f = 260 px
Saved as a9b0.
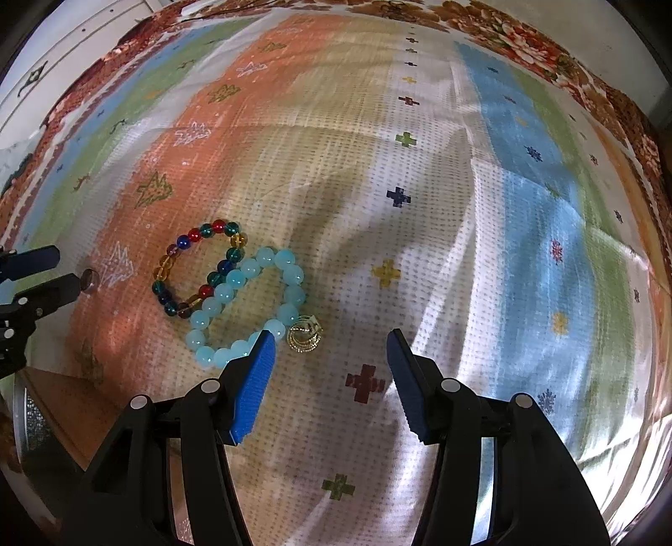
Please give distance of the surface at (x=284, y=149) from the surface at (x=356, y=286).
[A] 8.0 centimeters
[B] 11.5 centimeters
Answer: B
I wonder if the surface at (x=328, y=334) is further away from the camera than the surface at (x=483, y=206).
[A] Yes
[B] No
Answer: B
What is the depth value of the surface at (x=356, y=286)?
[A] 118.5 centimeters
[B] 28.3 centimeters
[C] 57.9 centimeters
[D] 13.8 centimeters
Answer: D
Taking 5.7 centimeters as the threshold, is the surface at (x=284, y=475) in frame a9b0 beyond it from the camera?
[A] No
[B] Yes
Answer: B
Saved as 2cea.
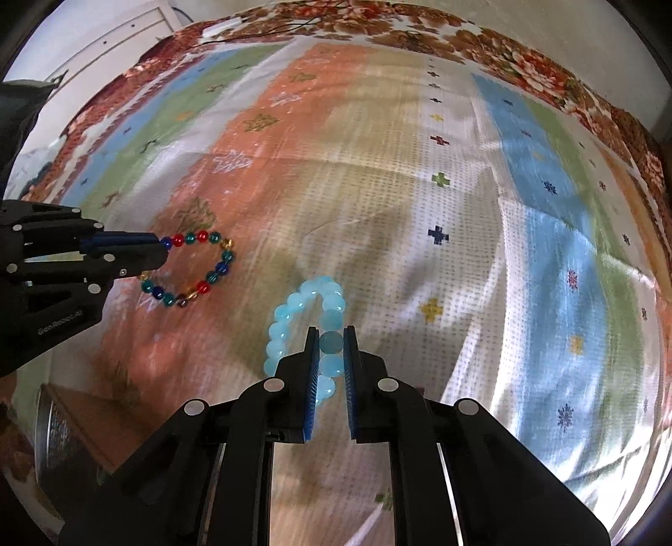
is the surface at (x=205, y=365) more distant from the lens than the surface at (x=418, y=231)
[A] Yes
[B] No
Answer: B
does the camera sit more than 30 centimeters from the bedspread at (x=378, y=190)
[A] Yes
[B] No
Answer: B
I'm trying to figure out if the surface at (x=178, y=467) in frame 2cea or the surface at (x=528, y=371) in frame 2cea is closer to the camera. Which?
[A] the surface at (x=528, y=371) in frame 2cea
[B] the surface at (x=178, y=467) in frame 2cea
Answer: B
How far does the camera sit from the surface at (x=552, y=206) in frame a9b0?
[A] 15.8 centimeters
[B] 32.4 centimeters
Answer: A
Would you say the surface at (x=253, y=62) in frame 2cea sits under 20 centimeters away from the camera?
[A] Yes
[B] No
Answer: B
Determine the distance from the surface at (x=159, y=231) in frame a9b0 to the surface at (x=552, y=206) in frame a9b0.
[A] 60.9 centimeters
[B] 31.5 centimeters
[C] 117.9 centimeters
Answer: B
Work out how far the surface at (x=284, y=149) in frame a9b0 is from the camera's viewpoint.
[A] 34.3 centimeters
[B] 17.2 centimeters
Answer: B
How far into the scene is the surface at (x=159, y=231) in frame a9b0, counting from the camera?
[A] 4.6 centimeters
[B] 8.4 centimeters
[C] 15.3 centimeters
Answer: C
